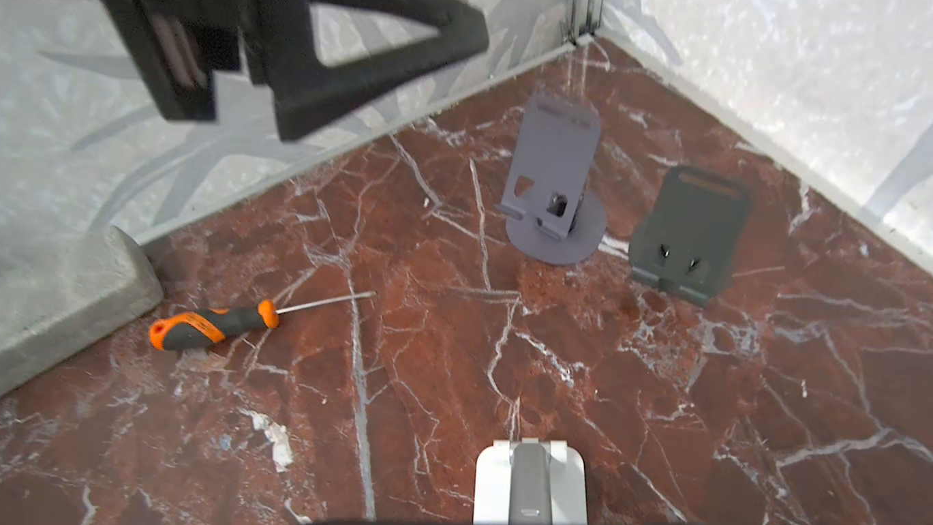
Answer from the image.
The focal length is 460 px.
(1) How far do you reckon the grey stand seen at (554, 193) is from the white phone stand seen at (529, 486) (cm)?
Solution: Estimated: 19.2 centimeters.
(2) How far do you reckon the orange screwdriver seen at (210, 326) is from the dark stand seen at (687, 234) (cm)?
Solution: Estimated: 34.1 centimeters.
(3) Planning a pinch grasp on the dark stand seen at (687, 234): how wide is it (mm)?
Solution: Looks like 63 millimeters.
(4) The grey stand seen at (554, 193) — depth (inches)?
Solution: The depth is 13.2 inches.
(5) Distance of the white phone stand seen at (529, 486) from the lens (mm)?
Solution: 237 millimeters, roughly.
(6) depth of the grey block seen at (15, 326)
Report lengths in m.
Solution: I'd estimate 0.308 meters.
